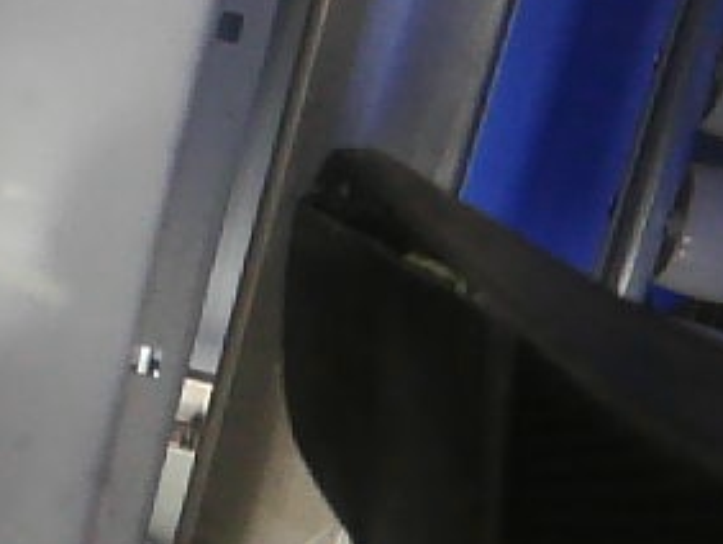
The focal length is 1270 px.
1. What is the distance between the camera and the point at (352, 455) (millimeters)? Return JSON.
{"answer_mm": 119}
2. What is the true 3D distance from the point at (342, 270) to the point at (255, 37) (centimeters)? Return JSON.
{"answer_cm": 9.9}
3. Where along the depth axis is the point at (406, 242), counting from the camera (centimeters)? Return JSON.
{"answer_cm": 10.7}
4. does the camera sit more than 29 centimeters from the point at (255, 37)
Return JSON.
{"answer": false}
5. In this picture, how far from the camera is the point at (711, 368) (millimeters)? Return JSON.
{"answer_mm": 85}
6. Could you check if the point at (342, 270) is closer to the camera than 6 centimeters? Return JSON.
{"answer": false}
